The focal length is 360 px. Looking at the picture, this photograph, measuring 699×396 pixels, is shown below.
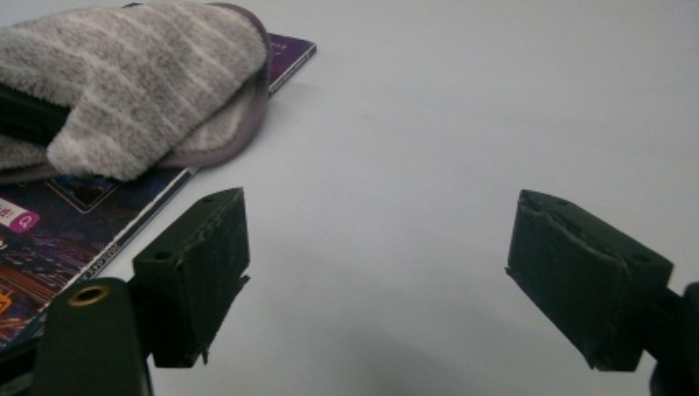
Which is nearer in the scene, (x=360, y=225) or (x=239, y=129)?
(x=360, y=225)

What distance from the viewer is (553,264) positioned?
8.0cm

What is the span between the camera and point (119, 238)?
157 mm

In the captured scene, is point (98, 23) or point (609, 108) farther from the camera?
point (609, 108)

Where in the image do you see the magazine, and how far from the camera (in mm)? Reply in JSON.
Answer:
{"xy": [58, 240], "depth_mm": 157}

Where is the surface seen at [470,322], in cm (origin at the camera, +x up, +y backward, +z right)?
(-4.6, -13.2, 4.5)

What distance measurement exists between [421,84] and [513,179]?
0.307 feet

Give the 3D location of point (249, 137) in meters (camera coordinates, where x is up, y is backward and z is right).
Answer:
(0.034, -0.203, -0.056)

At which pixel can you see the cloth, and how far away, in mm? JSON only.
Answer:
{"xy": [140, 91], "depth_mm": 161}

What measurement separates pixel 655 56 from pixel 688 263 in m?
0.183

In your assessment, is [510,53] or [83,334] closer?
[83,334]

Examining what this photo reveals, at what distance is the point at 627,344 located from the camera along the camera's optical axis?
66 millimetres

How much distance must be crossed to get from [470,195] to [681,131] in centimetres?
13.5

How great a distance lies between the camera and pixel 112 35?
155mm

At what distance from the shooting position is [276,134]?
8.17 inches

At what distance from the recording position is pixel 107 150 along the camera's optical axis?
0.532 feet

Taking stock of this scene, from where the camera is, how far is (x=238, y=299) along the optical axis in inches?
5.55

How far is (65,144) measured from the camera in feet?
0.518

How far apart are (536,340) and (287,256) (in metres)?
0.100
